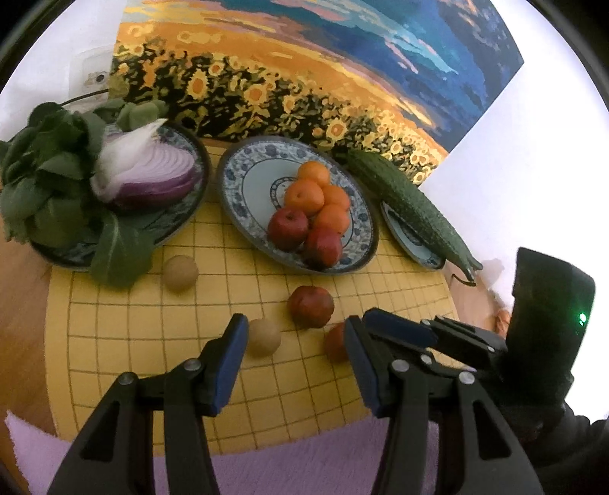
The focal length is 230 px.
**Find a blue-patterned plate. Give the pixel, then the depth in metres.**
<236, 190>, 0.196 meters

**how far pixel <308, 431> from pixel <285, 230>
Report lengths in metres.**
Around 0.149 meters.

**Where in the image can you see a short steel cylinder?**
No short steel cylinder in this image.

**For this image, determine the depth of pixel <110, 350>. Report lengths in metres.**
Around 0.103 meters.

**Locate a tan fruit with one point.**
<263, 337>

